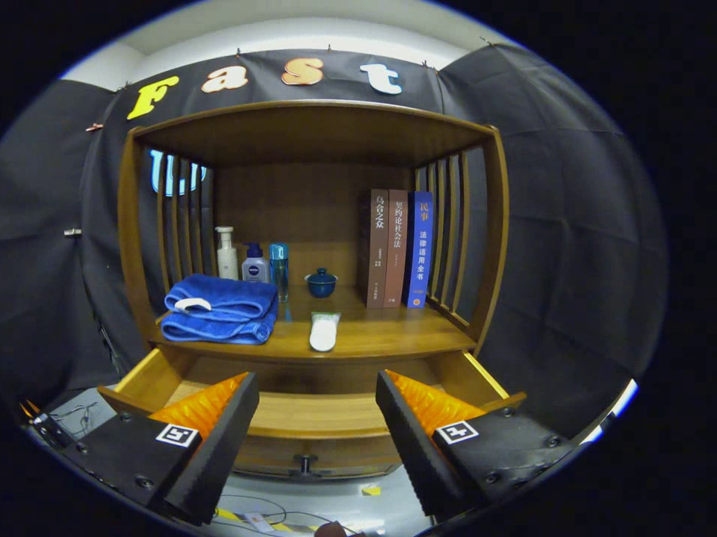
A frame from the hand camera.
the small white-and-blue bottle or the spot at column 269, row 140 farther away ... small white-and-blue bottle
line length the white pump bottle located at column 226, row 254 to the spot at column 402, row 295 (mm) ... 394
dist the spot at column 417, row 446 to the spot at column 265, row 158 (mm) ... 603
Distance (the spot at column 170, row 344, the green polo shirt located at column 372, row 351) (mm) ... Not in this picture
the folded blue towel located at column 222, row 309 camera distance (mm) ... 322
